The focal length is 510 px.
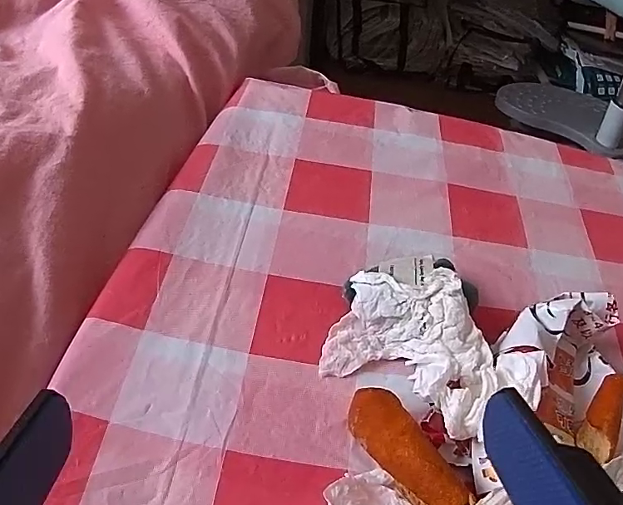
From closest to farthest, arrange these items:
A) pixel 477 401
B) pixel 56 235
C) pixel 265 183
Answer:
1. pixel 477 401
2. pixel 56 235
3. pixel 265 183

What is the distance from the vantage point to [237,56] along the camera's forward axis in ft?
1.503

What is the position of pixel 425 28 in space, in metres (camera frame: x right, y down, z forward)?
(0.315, -0.602, 1.270)

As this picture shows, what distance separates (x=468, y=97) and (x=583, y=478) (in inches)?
55.99

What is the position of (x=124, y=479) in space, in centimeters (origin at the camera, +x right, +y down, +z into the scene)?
(-8.1, 10.1, 20.0)

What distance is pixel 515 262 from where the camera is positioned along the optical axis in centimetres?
32.0

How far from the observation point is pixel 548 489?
79mm

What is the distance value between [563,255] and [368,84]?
1.129m

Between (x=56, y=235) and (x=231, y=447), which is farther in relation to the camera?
(x=56, y=235)

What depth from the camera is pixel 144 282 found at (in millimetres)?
277

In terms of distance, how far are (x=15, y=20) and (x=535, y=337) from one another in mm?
520

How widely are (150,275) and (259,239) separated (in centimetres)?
7.0

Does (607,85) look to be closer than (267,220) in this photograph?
No

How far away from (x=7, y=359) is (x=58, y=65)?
0.250m

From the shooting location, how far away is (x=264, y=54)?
1.673ft

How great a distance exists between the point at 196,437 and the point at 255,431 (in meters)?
0.028

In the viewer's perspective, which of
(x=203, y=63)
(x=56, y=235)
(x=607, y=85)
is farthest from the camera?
(x=607, y=85)

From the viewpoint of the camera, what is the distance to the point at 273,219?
12.81 inches

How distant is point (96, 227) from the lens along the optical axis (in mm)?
290

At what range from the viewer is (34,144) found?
0.286 metres

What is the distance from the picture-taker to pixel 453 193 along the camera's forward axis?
14.18 inches

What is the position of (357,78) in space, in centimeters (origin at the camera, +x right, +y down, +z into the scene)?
(13.2, -48.4, 137.0)

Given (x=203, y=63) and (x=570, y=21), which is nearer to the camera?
(x=203, y=63)
